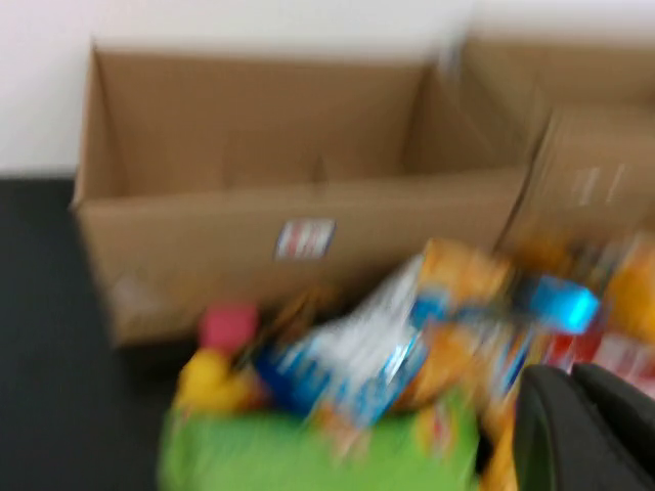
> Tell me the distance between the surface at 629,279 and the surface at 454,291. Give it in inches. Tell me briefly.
The distance separating the surface at 629,279 and the surface at 454,291 is roughly 5.1 in.
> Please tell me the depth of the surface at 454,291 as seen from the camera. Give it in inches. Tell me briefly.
In camera coordinates, the surface at 454,291 has a depth of 17.0 in.
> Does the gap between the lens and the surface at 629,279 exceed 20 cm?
yes
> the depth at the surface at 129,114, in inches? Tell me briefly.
The camera sees the surface at 129,114 at a depth of 21.1 in.
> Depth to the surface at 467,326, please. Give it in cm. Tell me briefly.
In this image, the depth of the surface at 467,326 is roughly 41.8 cm.
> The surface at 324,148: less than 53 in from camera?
yes
